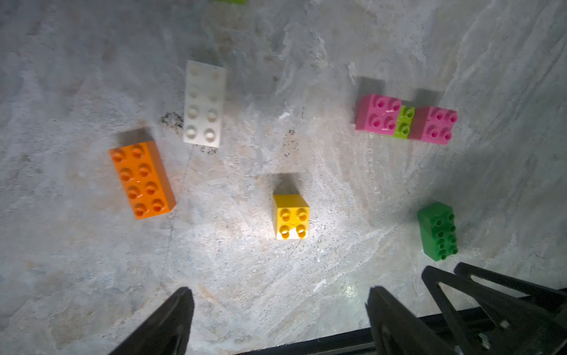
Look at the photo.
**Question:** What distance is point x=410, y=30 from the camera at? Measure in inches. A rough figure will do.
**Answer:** 8 inches

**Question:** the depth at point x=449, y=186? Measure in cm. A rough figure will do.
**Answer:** 26 centimeters

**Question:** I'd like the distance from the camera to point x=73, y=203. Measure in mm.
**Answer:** 196 millimeters

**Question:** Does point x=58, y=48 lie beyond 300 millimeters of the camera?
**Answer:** no

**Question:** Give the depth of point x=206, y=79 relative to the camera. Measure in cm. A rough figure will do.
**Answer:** 17 centimeters

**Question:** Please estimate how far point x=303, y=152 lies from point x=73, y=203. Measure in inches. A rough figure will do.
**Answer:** 9 inches

